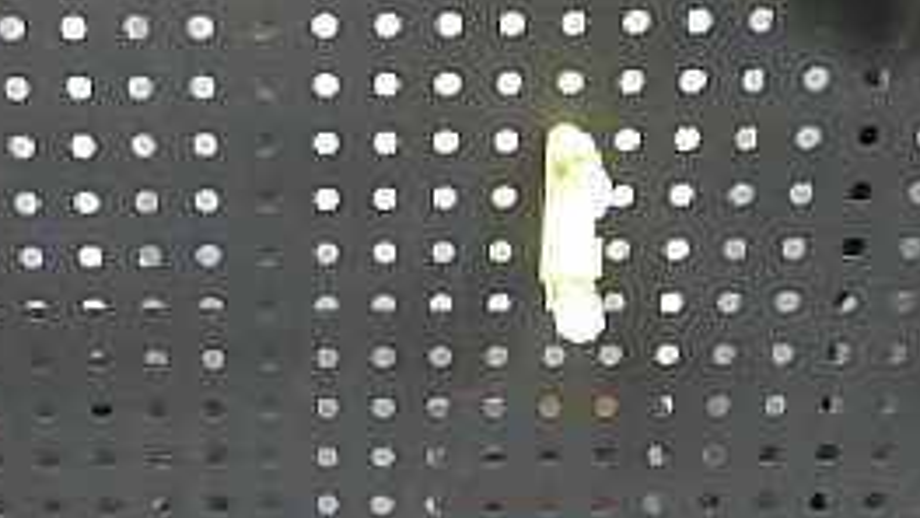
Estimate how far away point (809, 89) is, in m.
0.445
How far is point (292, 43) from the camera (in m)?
0.438
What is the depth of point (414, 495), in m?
0.497
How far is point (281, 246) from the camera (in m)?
0.464
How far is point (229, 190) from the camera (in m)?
0.455
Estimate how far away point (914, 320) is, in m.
0.475
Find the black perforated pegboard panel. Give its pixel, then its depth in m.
(19, 285), 0.464 m
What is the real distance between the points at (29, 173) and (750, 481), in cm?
21.9
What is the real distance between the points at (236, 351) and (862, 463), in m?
0.182
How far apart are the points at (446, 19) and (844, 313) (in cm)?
13.9
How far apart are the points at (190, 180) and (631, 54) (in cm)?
11.9
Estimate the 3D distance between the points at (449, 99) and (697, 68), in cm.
6.4
